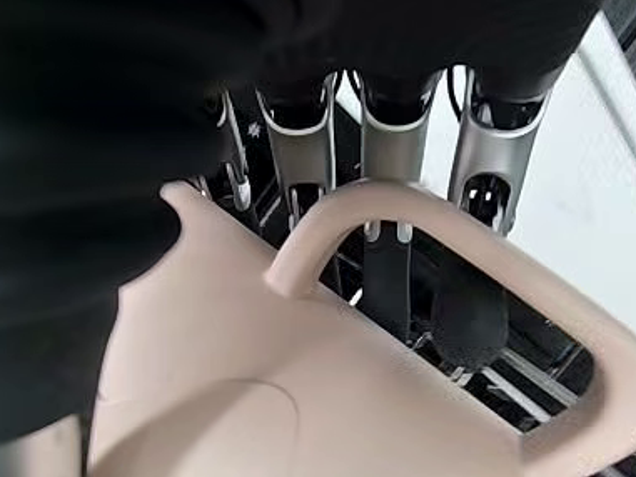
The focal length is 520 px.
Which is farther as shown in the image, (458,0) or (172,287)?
(172,287)

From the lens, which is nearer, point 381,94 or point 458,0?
point 458,0

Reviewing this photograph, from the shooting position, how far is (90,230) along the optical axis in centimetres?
5.6

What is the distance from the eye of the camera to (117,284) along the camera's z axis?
63 mm

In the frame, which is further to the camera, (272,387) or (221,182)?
(221,182)

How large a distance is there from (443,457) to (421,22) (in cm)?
7.9

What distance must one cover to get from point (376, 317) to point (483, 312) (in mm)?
42

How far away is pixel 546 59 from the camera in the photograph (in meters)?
0.082

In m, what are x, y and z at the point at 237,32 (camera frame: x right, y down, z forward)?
(-0.008, -0.021, 0.058)

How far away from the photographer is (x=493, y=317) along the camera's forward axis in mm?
107

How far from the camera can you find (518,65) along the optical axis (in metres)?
0.083

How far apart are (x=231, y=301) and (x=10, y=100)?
6.8 cm

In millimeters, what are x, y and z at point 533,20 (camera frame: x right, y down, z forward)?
(29, -29, 74)

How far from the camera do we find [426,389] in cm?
10.7

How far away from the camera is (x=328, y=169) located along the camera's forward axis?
0.481ft

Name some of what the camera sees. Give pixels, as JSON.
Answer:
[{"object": "loop handle", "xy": [536, 281]}]

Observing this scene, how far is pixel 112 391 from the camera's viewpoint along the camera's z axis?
4.14 inches
